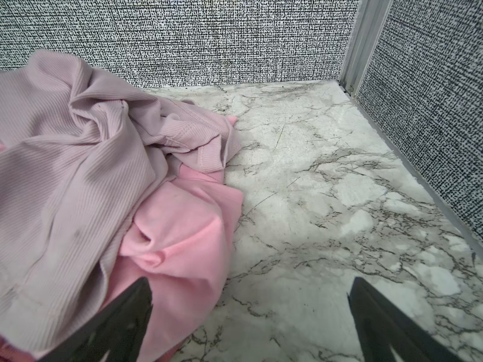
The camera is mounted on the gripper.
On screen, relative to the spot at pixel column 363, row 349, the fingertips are higher.
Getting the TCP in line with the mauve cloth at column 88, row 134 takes 0.116 meters left and 0.045 meters up.
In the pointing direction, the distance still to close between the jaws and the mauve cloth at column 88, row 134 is 0.082 meters.
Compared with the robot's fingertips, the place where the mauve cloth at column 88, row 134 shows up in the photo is higher.
